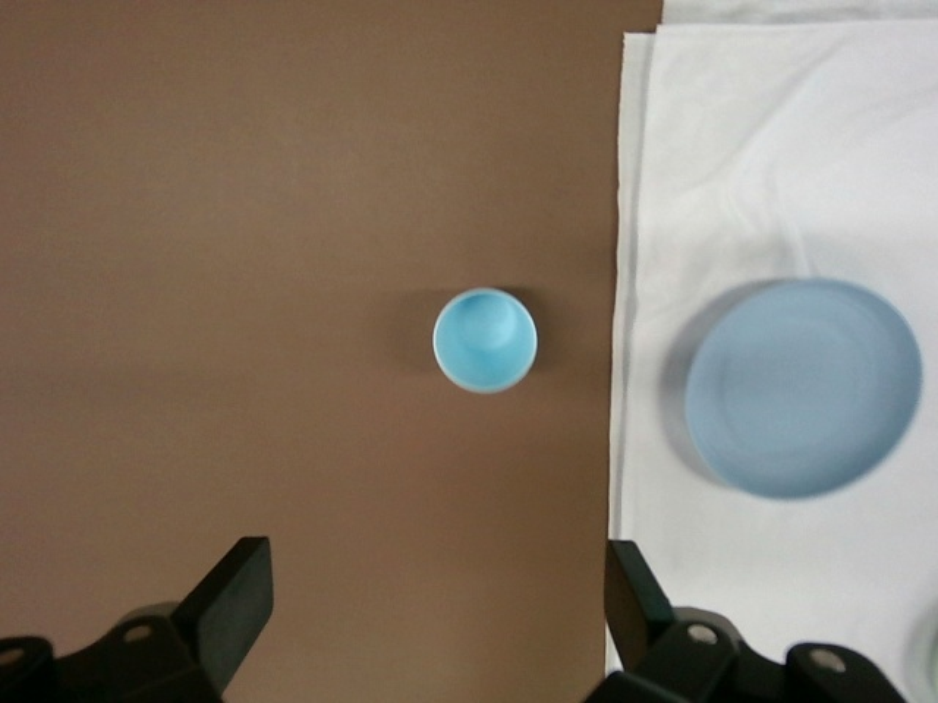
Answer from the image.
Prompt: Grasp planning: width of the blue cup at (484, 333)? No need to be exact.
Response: 80mm

